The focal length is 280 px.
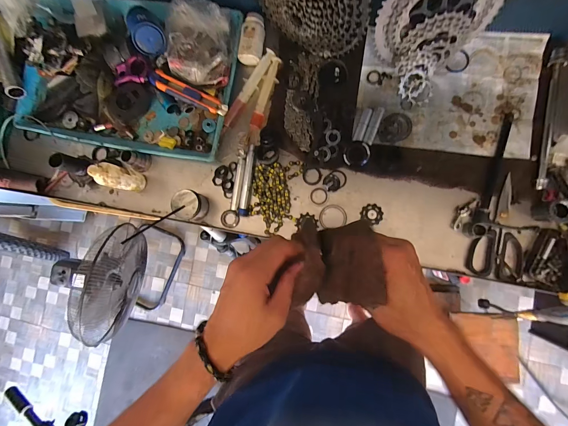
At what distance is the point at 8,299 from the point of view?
1.66 meters

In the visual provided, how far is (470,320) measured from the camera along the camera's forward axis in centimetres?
89.9

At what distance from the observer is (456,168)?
49.1cm

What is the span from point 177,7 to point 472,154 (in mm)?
591

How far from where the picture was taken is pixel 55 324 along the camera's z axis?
161.7cm

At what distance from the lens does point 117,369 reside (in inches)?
63.01

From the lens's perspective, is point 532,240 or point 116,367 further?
point 116,367

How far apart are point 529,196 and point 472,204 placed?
0.307 feet

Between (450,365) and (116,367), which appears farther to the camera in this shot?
(116,367)

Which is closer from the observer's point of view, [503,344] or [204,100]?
[204,100]

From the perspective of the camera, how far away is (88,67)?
556 mm

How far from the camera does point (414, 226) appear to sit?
0.50m

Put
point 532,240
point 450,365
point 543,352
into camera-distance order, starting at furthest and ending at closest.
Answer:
point 543,352 > point 532,240 > point 450,365

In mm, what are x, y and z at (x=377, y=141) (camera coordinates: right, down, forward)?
(168, -129, 507)

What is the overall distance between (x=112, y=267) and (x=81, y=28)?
0.98 metres

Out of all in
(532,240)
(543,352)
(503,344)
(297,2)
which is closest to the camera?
(297,2)

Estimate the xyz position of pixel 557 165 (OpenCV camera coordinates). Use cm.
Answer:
(45.6, -7.9, 46.9)

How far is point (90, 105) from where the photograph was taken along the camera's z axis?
1.918ft

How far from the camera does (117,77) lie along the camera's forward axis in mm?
549

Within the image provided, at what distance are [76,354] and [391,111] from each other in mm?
2009

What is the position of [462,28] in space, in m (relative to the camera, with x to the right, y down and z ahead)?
(0.267, -0.275, 0.421)

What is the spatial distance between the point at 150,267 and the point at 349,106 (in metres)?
1.38

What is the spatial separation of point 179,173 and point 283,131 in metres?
0.23
